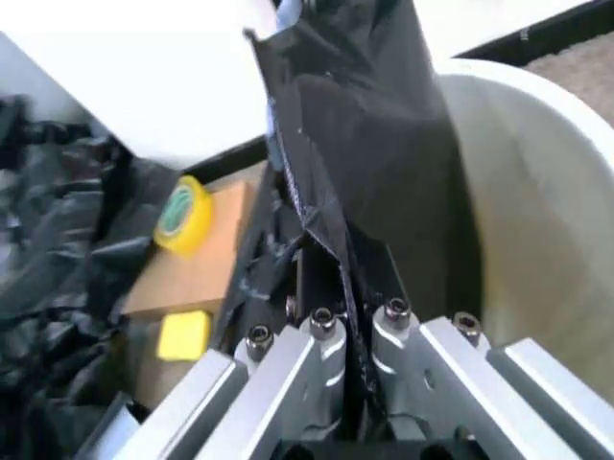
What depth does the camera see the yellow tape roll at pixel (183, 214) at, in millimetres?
613 mm.
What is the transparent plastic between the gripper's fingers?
The plastic between the gripper's fingers is black, not transparent.
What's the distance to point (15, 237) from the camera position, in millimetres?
687 mm, roughly.
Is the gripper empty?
No, it's holding black plastic.
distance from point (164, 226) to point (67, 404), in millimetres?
roughly 269 mm
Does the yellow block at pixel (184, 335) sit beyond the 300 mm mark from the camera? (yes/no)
Yes.
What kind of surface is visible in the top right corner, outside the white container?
Carpeted floor
